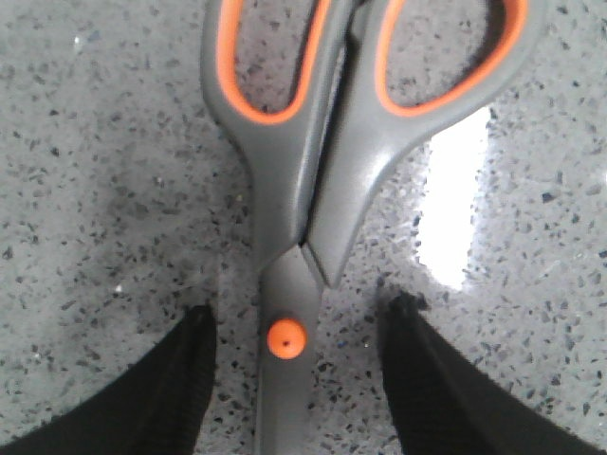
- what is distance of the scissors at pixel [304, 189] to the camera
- 11.9 cm
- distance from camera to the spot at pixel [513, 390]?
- 12.7 cm
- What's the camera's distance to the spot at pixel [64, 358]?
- 13.3 cm
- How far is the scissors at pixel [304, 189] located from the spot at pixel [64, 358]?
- 8.4 cm
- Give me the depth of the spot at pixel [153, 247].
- 13.0 cm
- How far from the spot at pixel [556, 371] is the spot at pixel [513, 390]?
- 1.2 cm
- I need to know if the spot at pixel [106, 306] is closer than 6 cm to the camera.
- no
